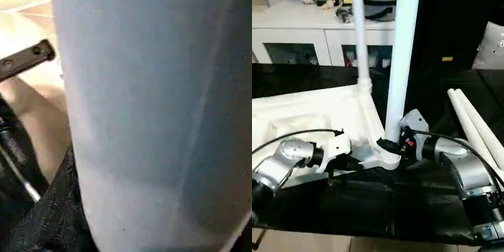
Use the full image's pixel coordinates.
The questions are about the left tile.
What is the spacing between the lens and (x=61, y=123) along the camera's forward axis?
0.728 ft

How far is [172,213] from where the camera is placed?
0.182 ft

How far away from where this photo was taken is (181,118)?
43mm

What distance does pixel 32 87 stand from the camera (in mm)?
245

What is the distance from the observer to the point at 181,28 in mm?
37

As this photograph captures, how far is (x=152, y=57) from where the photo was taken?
0.129 feet

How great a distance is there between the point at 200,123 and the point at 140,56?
0.045ft

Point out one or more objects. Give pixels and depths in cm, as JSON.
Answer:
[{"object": "leg", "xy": [185, 106], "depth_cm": 4.2}]

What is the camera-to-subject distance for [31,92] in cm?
24.0

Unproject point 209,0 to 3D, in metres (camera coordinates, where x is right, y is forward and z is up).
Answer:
(0.010, 0.034, 0.015)

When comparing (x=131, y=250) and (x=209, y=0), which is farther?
(x=131, y=250)

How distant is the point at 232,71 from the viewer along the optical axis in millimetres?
38

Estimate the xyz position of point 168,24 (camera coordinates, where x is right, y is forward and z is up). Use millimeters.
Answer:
(5, 37, 13)

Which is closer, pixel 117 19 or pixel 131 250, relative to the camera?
pixel 117 19
